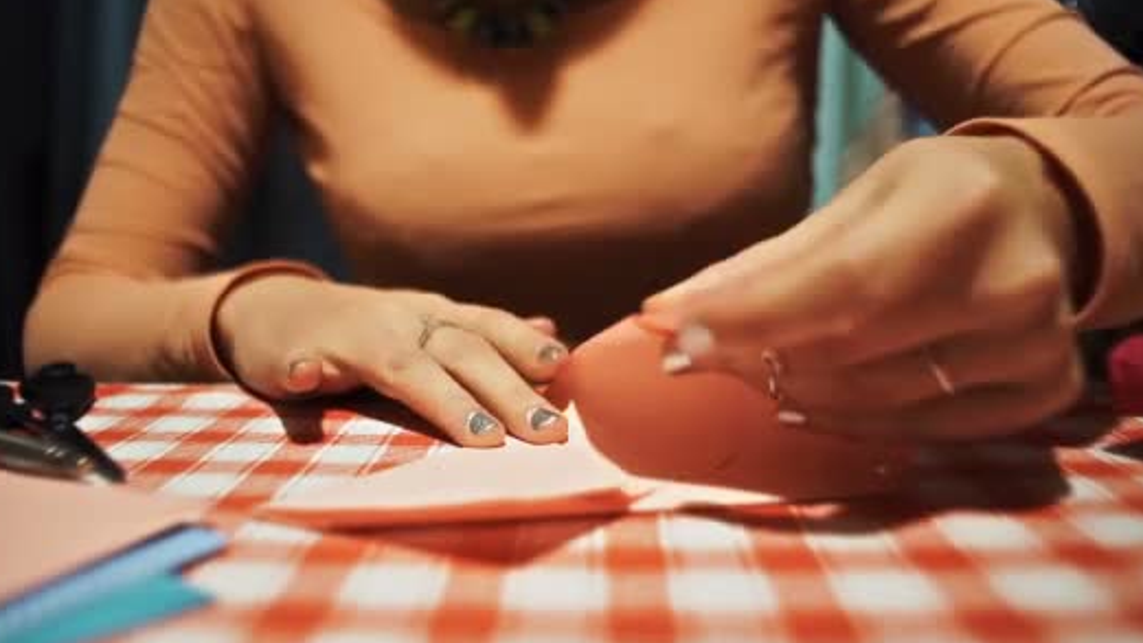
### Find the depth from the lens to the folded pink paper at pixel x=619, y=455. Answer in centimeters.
50.7 centimeters.

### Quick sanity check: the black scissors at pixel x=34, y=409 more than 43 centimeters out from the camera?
Yep.

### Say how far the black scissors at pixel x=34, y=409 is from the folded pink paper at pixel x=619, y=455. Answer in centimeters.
26.9 centimeters.

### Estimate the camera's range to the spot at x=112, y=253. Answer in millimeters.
798 millimeters.

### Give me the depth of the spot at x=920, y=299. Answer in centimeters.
43.7 centimeters.

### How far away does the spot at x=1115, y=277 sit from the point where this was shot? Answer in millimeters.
493 millimeters.

